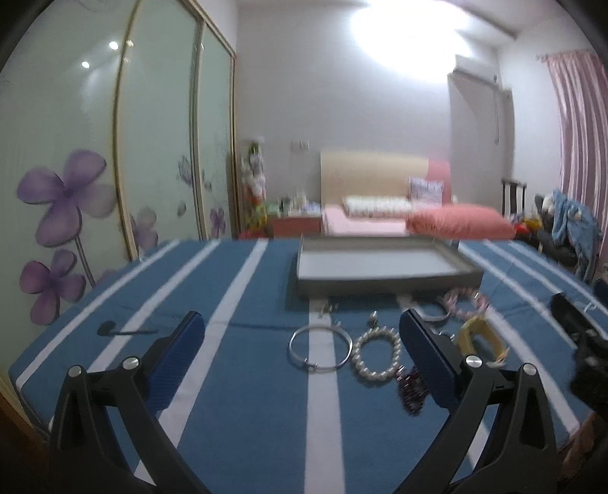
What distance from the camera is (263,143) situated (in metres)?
2.190

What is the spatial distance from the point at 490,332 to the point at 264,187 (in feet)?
7.280

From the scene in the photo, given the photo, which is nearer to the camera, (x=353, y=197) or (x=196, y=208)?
(x=196, y=208)

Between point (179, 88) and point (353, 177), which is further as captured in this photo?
point (353, 177)

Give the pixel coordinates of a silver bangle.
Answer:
[320, 349]

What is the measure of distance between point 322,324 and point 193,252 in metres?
0.389

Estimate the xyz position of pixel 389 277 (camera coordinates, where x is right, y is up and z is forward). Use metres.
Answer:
(0.125, -0.045, 0.325)

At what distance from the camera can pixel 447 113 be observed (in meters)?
1.999

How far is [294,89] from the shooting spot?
2024 mm

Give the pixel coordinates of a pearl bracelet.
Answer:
(377,358)

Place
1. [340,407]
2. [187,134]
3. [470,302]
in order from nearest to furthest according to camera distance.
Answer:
[340,407] → [470,302] → [187,134]

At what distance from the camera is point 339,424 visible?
0.491 ft

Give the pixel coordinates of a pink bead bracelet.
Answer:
[463, 303]

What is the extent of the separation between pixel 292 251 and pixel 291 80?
7.482ft

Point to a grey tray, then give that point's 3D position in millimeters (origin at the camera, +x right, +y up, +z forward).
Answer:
[381, 284], at (113, -54, 329)

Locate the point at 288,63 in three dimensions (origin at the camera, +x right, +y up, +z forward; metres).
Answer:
(-0.160, 1.927, 1.919)

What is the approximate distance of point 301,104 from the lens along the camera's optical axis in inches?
81.73

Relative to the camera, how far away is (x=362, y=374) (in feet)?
0.646

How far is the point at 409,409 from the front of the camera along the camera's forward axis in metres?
0.153

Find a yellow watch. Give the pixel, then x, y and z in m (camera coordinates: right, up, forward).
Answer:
[478, 337], at (0.219, -0.113, 0.218)

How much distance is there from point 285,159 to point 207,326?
2.231m

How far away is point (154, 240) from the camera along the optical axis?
1063mm
